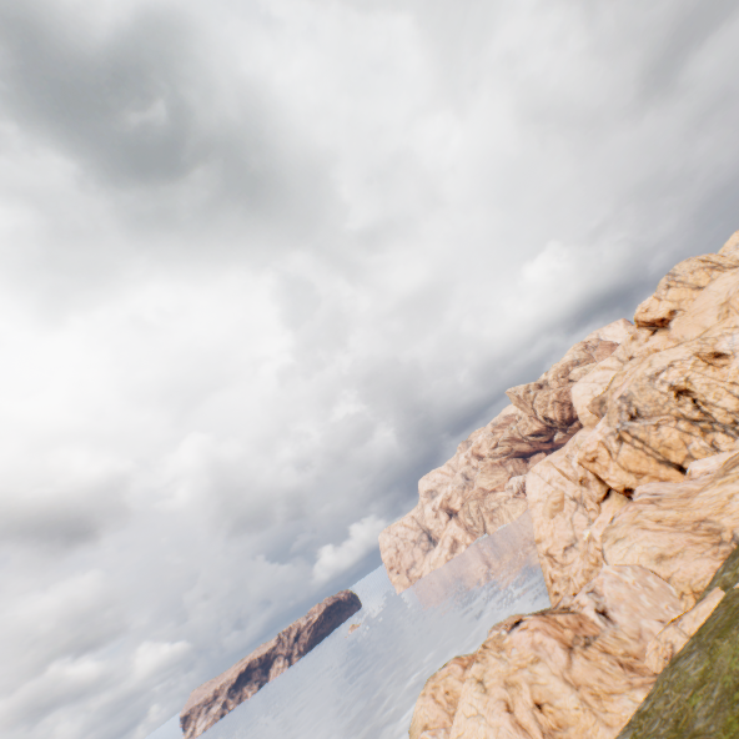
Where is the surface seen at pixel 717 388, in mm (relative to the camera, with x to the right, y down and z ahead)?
(41365, 2276, 46400)

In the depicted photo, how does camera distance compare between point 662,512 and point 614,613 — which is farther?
point 662,512

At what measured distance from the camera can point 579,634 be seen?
23140 millimetres

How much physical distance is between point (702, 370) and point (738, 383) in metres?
3.63

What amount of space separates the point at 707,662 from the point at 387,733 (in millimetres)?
68791

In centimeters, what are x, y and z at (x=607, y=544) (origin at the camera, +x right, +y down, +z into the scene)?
(1986, 1455, 3294)

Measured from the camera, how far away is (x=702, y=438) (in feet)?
150

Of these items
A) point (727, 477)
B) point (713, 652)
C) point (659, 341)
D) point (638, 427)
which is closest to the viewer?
point (713, 652)

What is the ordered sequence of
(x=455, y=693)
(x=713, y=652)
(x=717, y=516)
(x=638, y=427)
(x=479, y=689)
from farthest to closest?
(x=638, y=427)
(x=455, y=693)
(x=717, y=516)
(x=479, y=689)
(x=713, y=652)

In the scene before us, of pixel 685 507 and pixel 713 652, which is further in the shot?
pixel 685 507

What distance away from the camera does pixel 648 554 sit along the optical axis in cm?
2886

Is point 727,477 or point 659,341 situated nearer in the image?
point 727,477

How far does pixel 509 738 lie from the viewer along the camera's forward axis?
19486 mm

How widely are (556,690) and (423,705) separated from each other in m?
29.2

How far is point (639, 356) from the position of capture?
6487cm

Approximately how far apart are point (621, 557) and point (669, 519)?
188 inches

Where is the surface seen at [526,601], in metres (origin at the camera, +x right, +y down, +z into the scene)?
(31.32, 45.90, 79.25)

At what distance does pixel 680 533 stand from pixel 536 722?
1787 cm

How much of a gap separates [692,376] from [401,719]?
69315mm

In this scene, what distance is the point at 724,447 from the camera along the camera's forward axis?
1736 inches

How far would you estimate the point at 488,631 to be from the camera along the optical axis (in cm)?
7175

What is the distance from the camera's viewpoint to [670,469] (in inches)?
1911

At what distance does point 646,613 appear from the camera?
24.1 meters
